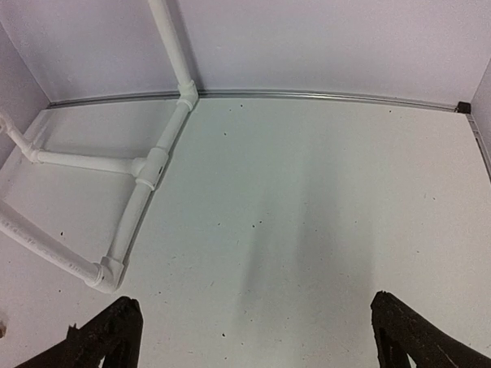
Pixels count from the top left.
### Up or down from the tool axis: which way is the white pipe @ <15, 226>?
down

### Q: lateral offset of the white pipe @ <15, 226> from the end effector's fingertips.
left: 22.2 cm

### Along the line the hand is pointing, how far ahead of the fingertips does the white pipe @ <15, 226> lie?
around 8.7 cm

